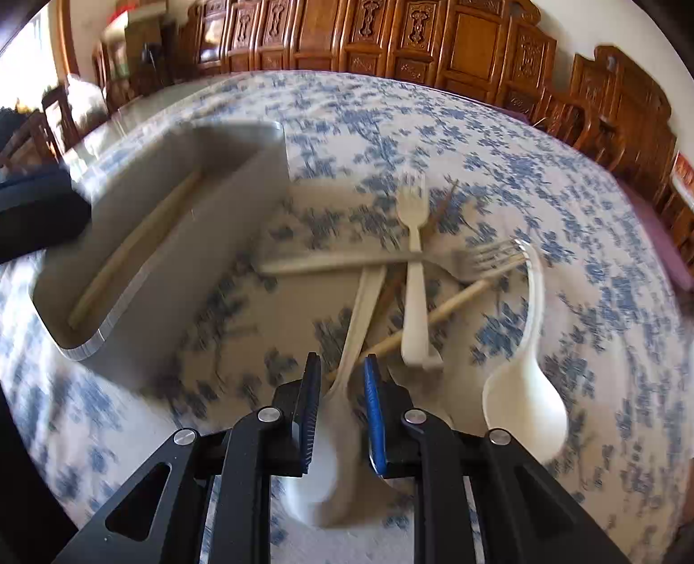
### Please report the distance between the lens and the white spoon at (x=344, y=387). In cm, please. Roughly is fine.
13

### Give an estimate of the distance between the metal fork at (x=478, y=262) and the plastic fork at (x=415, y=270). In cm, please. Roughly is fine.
5

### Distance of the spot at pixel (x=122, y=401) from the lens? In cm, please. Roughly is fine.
11

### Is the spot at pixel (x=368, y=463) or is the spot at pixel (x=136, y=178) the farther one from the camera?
spot at pixel (x=136, y=178)

